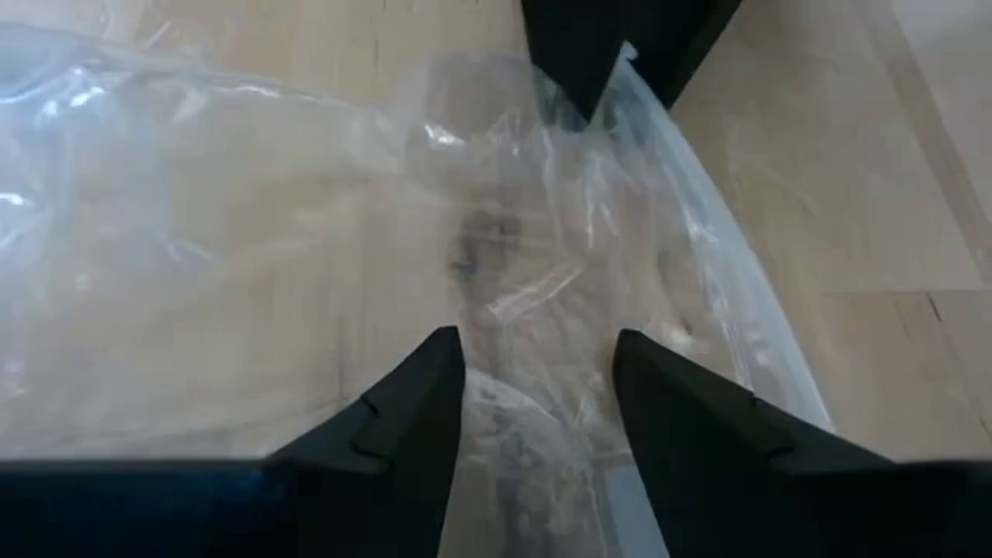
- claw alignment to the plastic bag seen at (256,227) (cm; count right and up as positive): (-6.5, +2.6)
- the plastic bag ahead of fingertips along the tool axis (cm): 1.5
